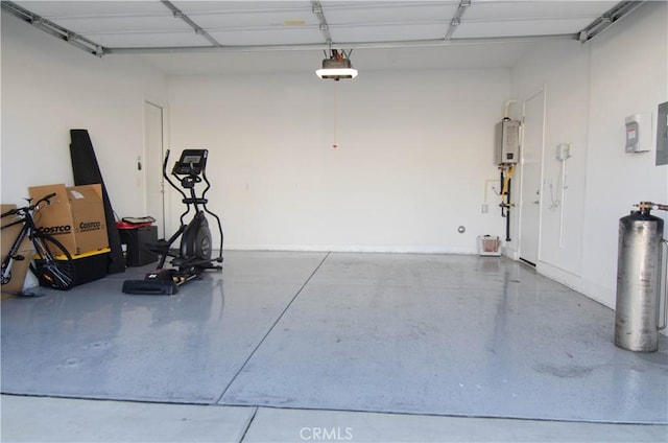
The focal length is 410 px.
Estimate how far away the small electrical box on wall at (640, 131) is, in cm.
341.8
